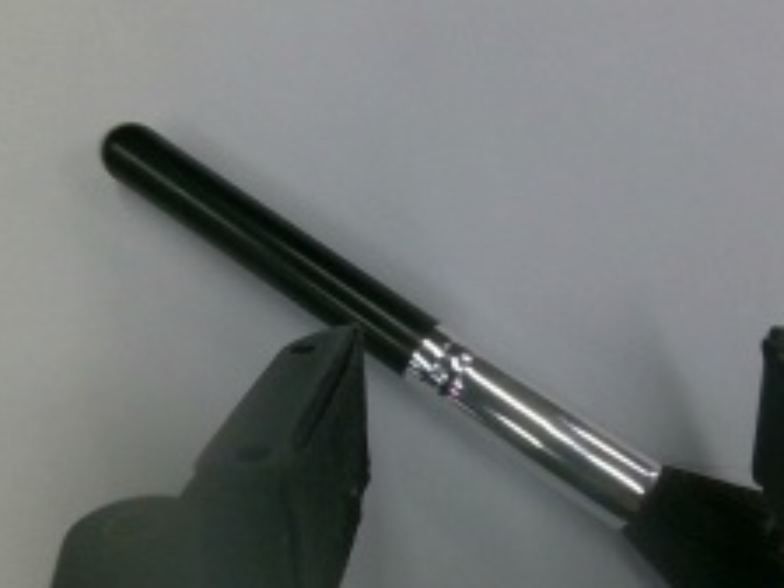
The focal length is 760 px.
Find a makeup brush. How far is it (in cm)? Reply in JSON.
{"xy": [691, 519], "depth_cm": 12.5}
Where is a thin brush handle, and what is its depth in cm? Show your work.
Position in the image: (607, 474)
Opposite edges: (105, 146), (643, 500)
Size in pixels = √((643 - 105)² + (500 - 146)²) = 644 px
Physical size ≈ 11.8 cm
Depth = focal length · physical size / size in pixels = 760 · 11.8 / 644 = 13.9 cm
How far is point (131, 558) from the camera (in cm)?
6.0
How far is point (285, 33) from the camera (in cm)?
15.3
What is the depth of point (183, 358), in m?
0.15
